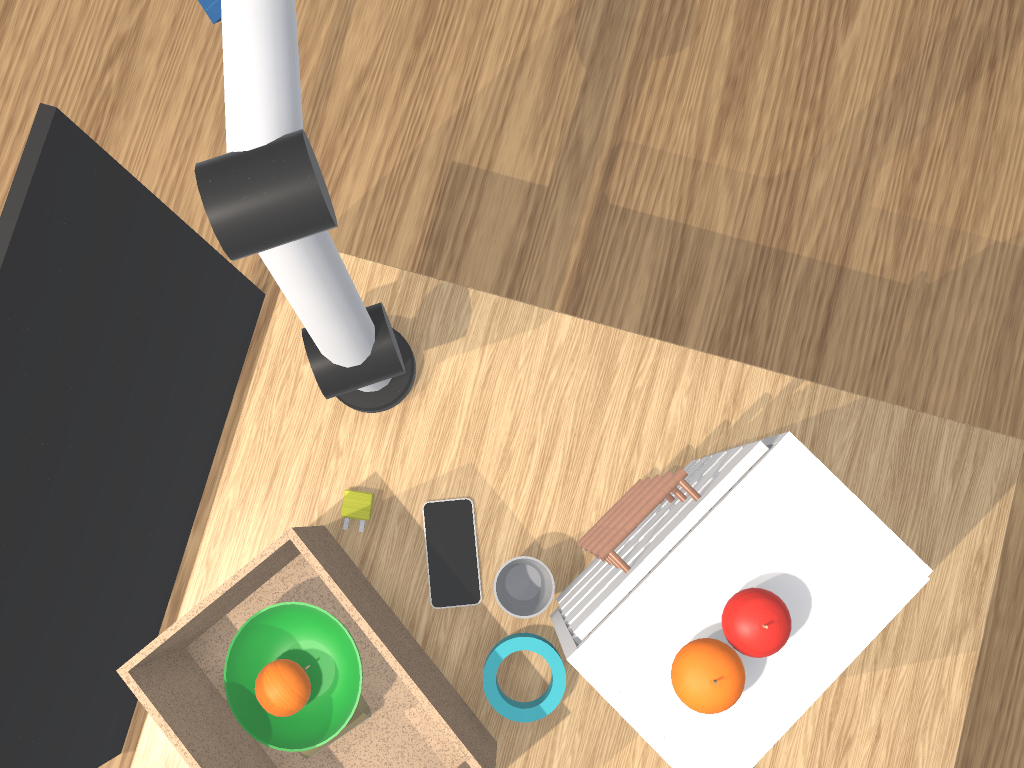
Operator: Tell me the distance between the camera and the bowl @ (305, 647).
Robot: around 1.38 metres
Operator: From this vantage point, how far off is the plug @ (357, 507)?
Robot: around 1.44 metres
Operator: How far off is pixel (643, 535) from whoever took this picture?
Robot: around 1.20 metres
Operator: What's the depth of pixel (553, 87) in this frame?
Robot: around 2.27 metres
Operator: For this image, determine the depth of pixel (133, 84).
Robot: around 2.27 metres
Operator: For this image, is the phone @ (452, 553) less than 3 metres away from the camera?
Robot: yes
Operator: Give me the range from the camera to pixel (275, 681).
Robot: around 1.31 metres
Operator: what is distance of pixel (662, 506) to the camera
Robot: around 1.29 metres
